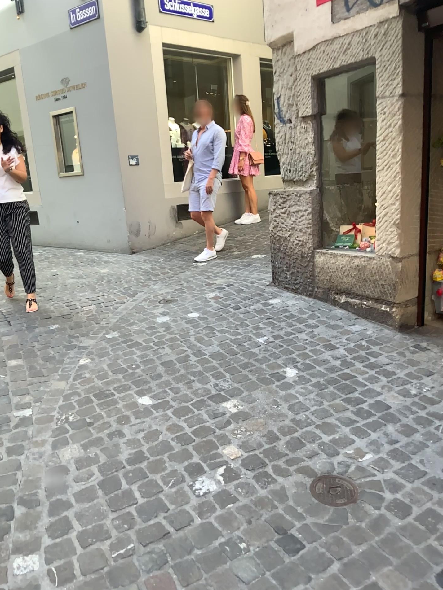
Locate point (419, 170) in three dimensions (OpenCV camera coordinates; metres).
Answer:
(1.26, -0.79, 3.13)

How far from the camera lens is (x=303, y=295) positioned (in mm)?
4049

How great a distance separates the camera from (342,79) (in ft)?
11.9

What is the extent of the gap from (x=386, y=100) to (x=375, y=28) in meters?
0.45

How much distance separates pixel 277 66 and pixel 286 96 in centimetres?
25

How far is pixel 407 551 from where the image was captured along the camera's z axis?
1.61 meters

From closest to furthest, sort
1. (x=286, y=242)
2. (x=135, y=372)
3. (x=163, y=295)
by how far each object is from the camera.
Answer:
(x=135, y=372) → (x=286, y=242) → (x=163, y=295)

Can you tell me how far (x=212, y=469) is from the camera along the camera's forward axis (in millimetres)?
2062

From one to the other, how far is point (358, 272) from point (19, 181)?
2903 millimetres

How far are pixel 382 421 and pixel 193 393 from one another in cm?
97

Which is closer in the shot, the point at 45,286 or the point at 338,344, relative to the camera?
the point at 338,344

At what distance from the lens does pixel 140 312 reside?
403cm

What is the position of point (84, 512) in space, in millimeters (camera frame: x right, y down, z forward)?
(-514, 815, 1861)

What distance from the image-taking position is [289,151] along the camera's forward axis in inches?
154

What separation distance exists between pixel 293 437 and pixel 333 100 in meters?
2.64

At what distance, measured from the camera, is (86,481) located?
6.64 ft

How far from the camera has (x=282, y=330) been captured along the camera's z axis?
3.41 m

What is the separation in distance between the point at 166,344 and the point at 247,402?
3.14 feet

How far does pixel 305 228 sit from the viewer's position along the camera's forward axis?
3902 mm

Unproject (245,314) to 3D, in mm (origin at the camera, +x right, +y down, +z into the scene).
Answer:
(179, 148, 3754)

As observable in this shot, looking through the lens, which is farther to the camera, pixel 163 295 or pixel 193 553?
pixel 163 295

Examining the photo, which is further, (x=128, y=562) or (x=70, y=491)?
(x=70, y=491)

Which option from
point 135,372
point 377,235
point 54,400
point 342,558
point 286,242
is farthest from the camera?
point 286,242
